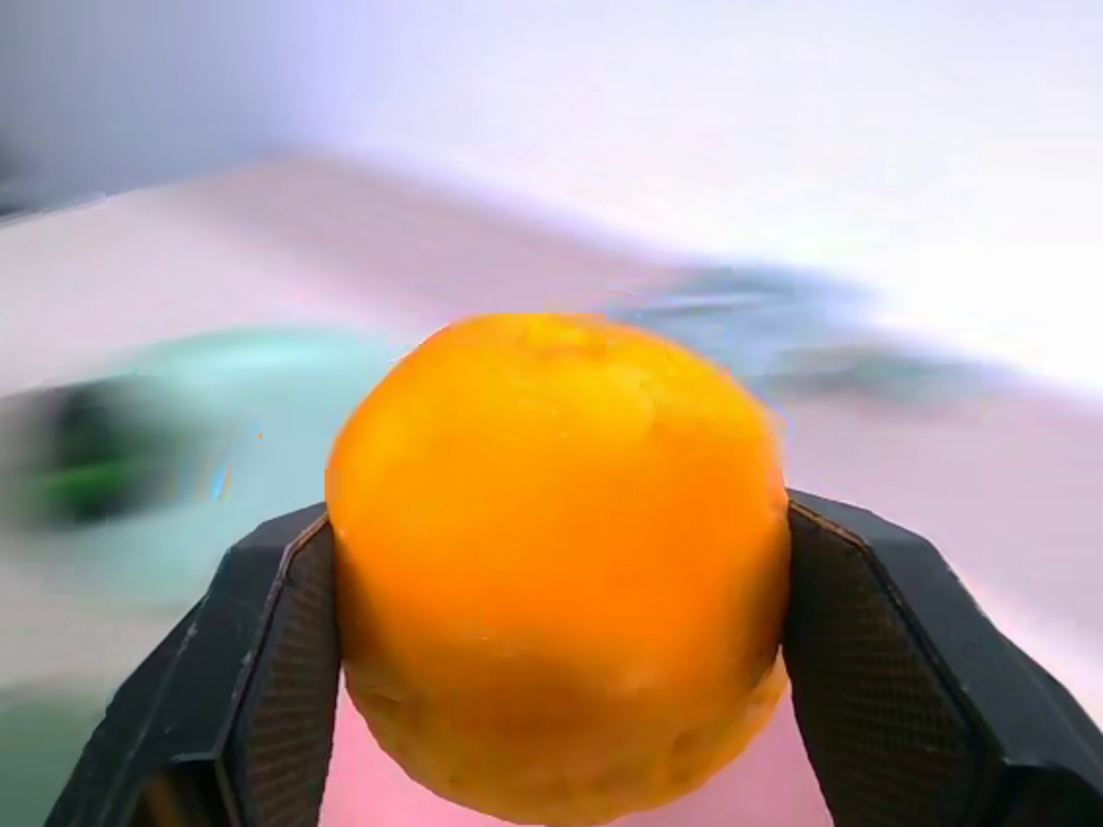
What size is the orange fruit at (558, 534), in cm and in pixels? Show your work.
Real span ~ 6.0 cm
Edge pixels: (551, 315), (568, 825)
Span in the image = sqrt((568 - 551)**2 + (825 - 315)**2) = 510 px
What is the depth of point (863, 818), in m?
0.07
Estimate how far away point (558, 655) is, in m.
0.08
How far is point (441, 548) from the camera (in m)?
0.08
